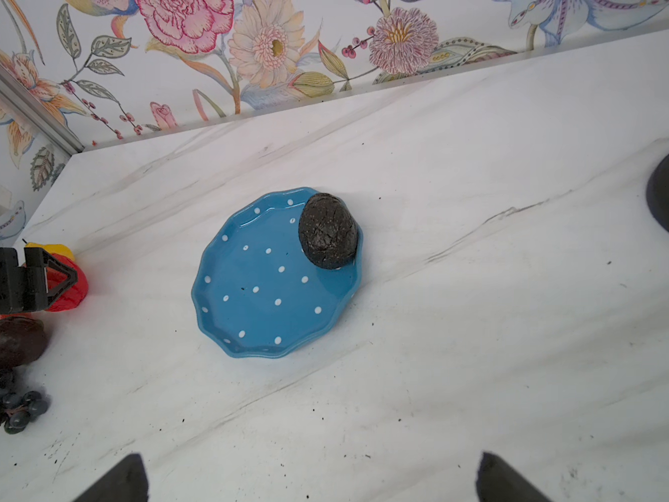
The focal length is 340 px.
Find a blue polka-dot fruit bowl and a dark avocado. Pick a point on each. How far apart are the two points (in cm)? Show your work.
Blue polka-dot fruit bowl: pixel (267, 282), depth ≈ 36.8 cm
Dark avocado: pixel (327, 229), depth ≈ 30.5 cm
Gap in the image plane ≈ 7.6 cm
Depth gap = 36.8 - 30.5 = 6.3 cm
Total distance = √(gap in the image plane² + depth gap²) = √(7.6² + 6.3²) = 9.9 cm
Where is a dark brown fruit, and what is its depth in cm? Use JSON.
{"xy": [14, 339], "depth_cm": 41.8}
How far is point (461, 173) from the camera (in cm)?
36.1
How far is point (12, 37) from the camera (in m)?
0.569
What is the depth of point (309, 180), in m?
0.434
